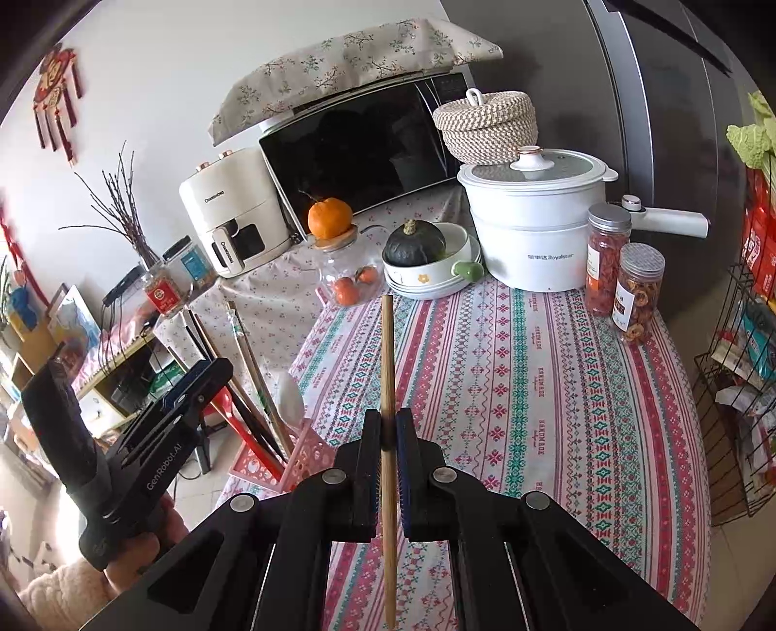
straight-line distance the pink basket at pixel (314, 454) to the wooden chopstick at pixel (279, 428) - 0.042 metres
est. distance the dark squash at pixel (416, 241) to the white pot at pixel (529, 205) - 0.189 metres
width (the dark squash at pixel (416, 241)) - 0.096 metres
